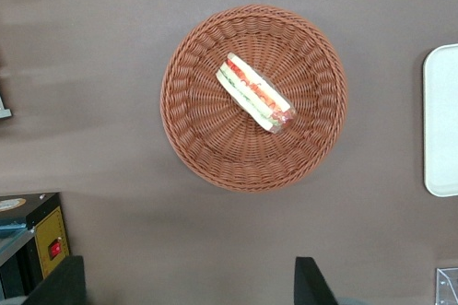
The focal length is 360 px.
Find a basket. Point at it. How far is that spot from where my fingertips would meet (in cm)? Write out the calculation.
Where the fingertips would meet: pixel (192, 262), depth: about 16.3 cm
Basket: pixel (199, 120), depth: about 60.9 cm
Forward = object depth - fingertip depth = 60.9 - 16.3 = 44.6 cm
Right of the fingertips: about -2.1 cm
Down from the fingertips: about -9.9 cm
Straight-line distance = sqrt(forward^2 + right^2 + down^2) = sqrt(44.6^2 + (-2.1)^2 + (-9.9)^2) = 45.7 cm
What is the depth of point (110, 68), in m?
0.602
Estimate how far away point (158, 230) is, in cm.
66.4
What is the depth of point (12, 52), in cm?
59.7
